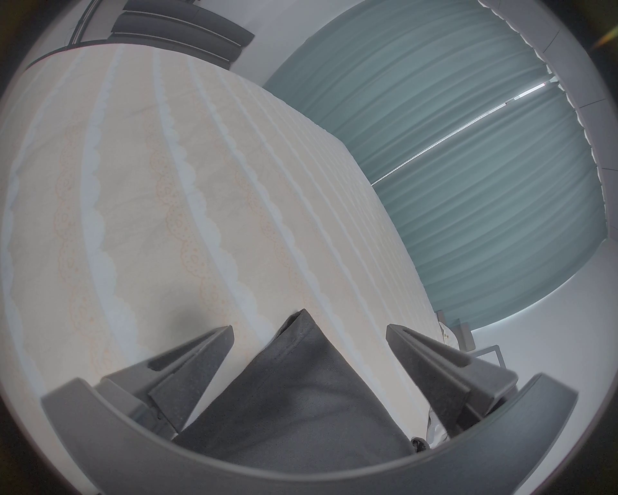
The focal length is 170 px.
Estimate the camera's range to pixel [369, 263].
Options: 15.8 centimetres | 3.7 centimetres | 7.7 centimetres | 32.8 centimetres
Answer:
32.8 centimetres
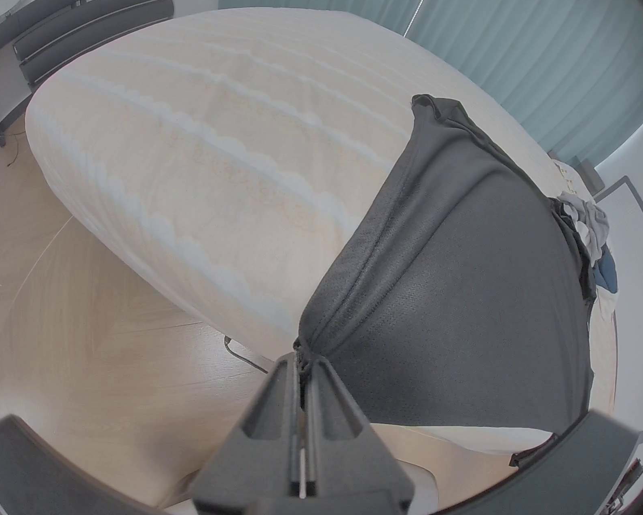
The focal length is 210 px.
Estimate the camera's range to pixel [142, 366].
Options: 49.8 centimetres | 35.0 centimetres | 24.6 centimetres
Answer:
35.0 centimetres
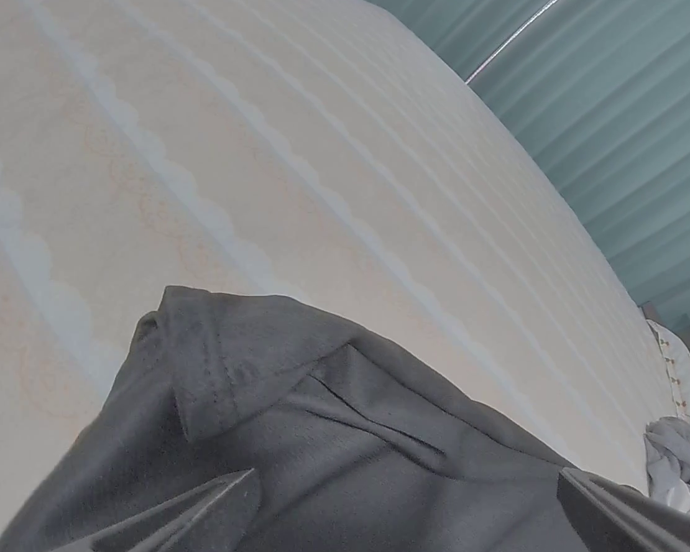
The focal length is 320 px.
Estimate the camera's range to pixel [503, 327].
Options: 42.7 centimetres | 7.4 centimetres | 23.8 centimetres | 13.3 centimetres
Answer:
23.8 centimetres
